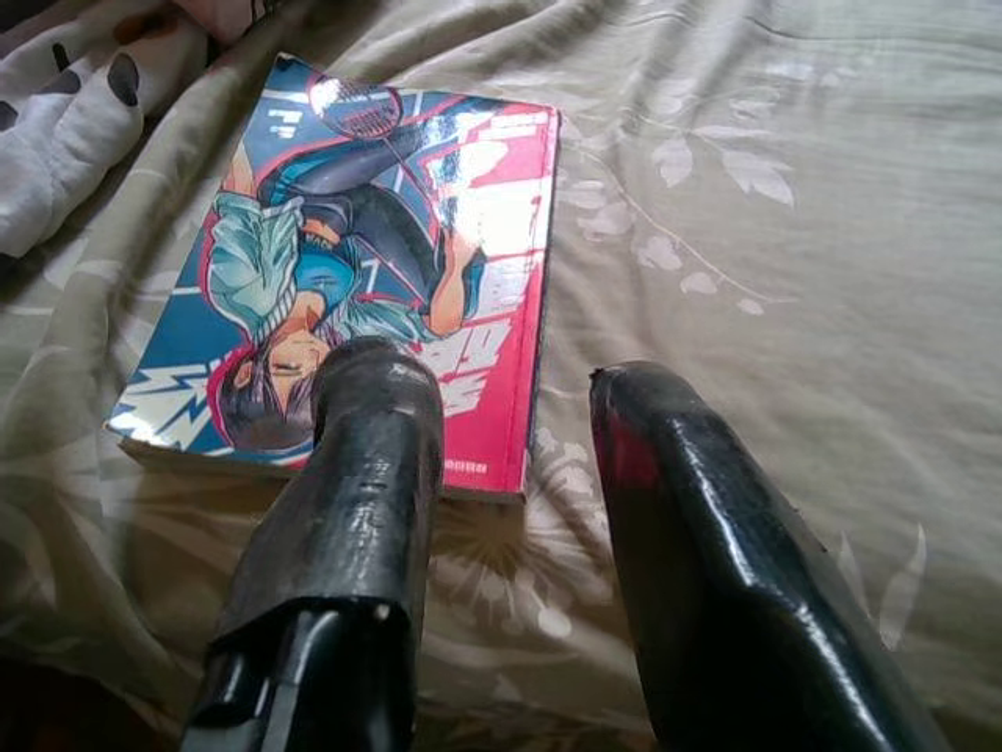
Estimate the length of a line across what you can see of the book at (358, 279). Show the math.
True size: about 15.1 cm
Opposite edges: (193, 249), (541, 314)
Size in the image = sqrt((541 - 193)^2 + (314 - 249)^2) = 354 px
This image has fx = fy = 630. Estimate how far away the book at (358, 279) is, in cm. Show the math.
Depth = focal length * true size / size in the image = 630 * 15.1 / 354 = 26.9 cm
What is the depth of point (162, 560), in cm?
23.5
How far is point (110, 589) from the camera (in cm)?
23.7
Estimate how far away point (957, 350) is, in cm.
26.8
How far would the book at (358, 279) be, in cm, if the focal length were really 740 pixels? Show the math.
Depth = focal length * true size / size in the image = 740 * 15.1 / 354 = 31.6 cm
